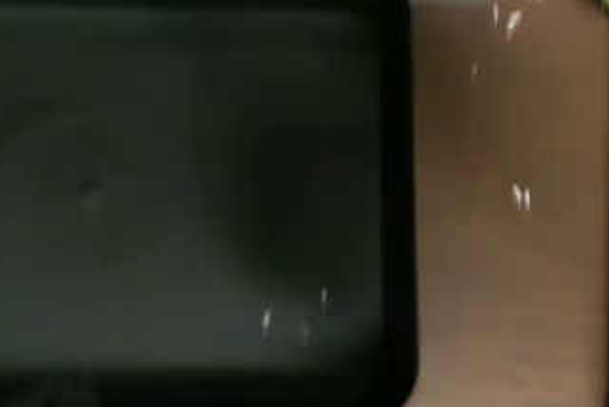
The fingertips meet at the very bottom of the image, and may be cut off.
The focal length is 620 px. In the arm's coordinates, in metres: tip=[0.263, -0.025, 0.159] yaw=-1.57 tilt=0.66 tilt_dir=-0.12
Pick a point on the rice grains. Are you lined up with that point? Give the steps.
Rice grains: pixel (517, 197)
Going straight down, the gripper lands at: (345, 345)
Offset right in the picture ≈ 0.076 m
Offset up in the picture ≈ 0.065 m
Picture right, in the arm's axes = (cos(yaw), sin(yaw)) = (cos(-1.57), sin(-1.57)) = (0.001, -1.000)
Picture up, in the arm's axes = (-sin(yaw), cos(yaw)) = (1.000, 0.001)
Move = offset right * picture right + offset up * picture up = 0.076 * (0.001, -1.000) + 0.065 * (1.000, 0.001) = (0.065, -0.076) m
Goal = tip + move = (0.263, -0.025) + (0.065, -0.076) = (0.328, -0.101) m
Length of the move = sqrt(0.065^2 + (-0.076)^2) = 0.100 m
Lined up (within 0.02 m)? 0.100 >= 0.02, so no
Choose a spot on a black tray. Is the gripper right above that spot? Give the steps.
Black tray: pixel (99, 188)
Going straight down, the gripper lands at: (345, 345)
Offset right in the picture ≈ -0.106 m
Offset up in the picture ≈ 0.064 m
Picture right, in the arm's axes = (cos(yaw), sin(yaw)) = (cos(-1.57), sin(-1.57)) = (0.001, -1.000)
Picture up, in the arm's axes = (-sin(yaw), cos(yaw)) = (1.000, 0.001)
Move = offset right * picture right + offset up * picture up = -0.106 * (0.001, -1.000) + 0.064 * (1.000, 0.001) = (0.064, 0.106) m
Goal = tip + move = (0.263, -0.025) + (0.064, 0.106) = (0.327, 0.081) m
Length of the move = sqrt(0.064^2 + 0.106^2) = 0.124 m
Lined up (within 0.02 m)? 0.124 >= 0.02, so no
